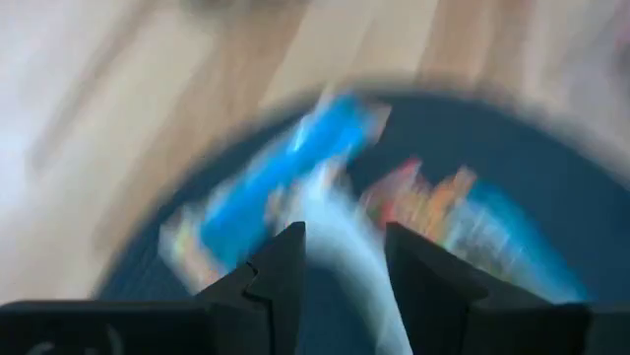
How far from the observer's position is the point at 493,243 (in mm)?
172

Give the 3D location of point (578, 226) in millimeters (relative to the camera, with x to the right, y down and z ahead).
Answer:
(164, 29, 198)

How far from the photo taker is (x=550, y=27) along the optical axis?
0.256m

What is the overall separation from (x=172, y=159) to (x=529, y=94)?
9.69 inches

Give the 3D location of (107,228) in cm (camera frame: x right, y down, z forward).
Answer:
(-10.9, 2.5, 16.5)

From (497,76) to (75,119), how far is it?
0.914ft

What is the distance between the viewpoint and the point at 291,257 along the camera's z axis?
0.078 m

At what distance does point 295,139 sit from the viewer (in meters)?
0.170

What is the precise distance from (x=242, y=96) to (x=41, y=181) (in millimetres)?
118

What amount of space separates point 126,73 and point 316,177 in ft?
0.449

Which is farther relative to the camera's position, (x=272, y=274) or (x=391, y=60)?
(x=391, y=60)

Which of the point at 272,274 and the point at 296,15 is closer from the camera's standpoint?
the point at 272,274

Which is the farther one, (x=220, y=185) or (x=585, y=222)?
(x=585, y=222)

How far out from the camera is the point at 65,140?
17.8cm

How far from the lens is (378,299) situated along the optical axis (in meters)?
0.149

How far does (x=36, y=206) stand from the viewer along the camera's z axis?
0.165 meters

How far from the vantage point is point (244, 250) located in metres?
0.158

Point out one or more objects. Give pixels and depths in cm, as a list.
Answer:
- blue bar (285, 169): 16.4 cm
